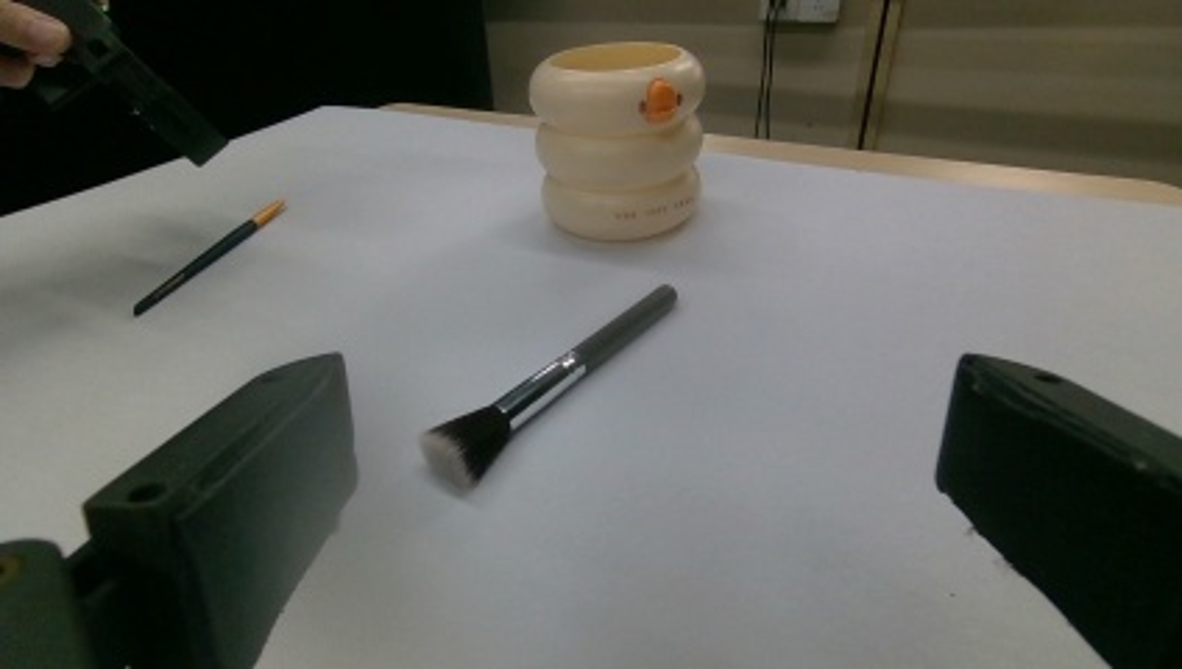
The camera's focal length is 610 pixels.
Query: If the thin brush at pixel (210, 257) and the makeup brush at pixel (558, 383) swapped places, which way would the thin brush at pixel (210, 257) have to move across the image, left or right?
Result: Right.
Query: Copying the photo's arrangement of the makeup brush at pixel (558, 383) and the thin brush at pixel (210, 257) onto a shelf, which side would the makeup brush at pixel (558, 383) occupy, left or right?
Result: Right.
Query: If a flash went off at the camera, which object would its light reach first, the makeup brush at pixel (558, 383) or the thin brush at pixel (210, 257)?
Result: The makeup brush.
